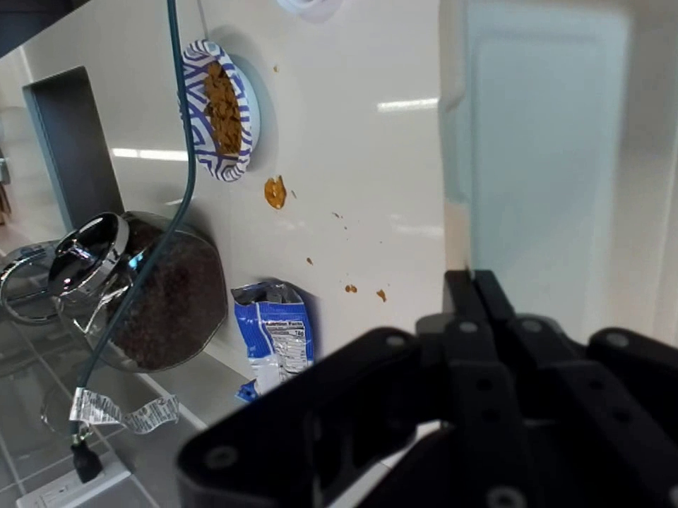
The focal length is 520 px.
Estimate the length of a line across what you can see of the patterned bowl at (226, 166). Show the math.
Physical size ≈ 14.3 cm
Edges: (213, 42), (234, 180)
Size in pixels = √((234 − 213)² + (180 − 42)²) = 140 px
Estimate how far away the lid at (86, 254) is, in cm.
66.6
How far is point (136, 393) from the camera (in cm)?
72.8
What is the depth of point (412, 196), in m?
0.438
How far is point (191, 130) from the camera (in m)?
0.609
